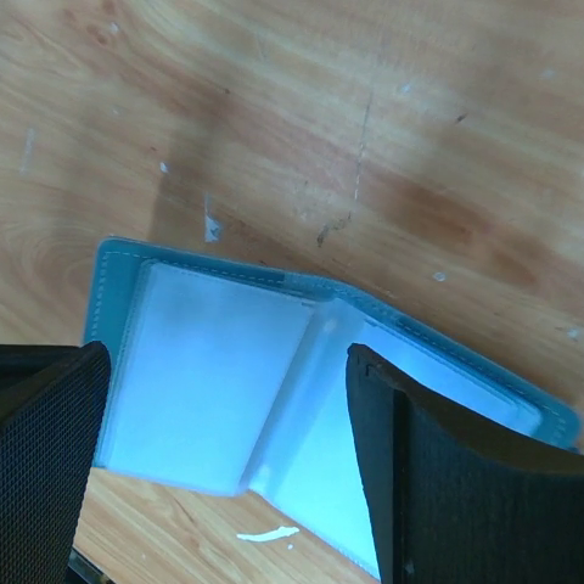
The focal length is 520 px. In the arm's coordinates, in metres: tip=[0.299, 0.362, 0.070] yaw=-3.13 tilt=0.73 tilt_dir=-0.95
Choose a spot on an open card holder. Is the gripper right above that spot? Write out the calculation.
Open card holder: at (206, 377)
Spot straight below the gripper: (264, 330)
Error right in the image ≈ -0.020 m
Error up in the image ≈ -0.020 m
Image right, in the arm's axes = (cos(yaw), sin(yaw)) = (cos(-3.13), sin(-3.13)) = (-1.000, -0.012)
Image up, in the arm's axes = (-sin(yaw), cos(yaw)) = (0.012, -1.000)
Move = error right * image right + error up * image up = -0.020 * (-1.000, -0.012) + (-0.020) * (0.012, -1.000) = (0.020, 0.020) m
Target = tip + move = (0.299, 0.362) + (0.020, 0.020) = (0.319, 0.382) m
Length of the move = sqrt(0.020^2 + 0.020^2) = 0.028 m
Lined up (within 0.02 m)? 0.028 >= 0.02, so no
